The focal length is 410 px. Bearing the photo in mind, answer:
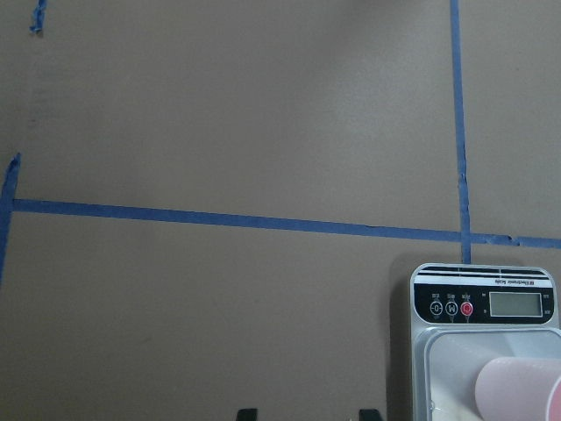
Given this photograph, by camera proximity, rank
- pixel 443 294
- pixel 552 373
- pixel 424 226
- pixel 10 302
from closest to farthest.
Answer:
1. pixel 552 373
2. pixel 10 302
3. pixel 443 294
4. pixel 424 226

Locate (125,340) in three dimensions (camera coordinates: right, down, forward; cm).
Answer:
(-12.1, 10.1, 31.9)

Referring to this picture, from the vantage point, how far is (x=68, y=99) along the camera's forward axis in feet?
1.118

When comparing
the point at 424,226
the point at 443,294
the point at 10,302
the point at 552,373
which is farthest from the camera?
the point at 424,226

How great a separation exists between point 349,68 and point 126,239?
25.9 cm

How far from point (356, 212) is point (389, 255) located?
0.163 feet

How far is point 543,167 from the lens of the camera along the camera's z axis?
42.1cm

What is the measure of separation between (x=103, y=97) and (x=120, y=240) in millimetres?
124

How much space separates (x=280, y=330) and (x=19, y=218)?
0.743 feet

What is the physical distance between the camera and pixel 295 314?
348 millimetres

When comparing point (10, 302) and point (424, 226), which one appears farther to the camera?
point (424, 226)

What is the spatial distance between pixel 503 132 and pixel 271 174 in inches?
9.78

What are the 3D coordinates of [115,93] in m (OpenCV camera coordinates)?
(-0.142, -0.102, 0.349)

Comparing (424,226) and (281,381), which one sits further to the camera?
(424,226)

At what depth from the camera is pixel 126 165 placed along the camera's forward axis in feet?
1.119

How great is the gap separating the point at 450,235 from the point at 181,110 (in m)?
0.275

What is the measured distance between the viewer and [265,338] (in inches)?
13.36

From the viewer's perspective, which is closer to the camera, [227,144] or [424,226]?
[227,144]

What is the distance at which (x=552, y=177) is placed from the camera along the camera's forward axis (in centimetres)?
42.1

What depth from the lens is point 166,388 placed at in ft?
1.046

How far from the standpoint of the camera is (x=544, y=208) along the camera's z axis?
0.412m

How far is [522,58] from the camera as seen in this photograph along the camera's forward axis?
0.438 m

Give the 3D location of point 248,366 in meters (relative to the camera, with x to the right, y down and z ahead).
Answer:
(-0.026, 0.126, 0.333)
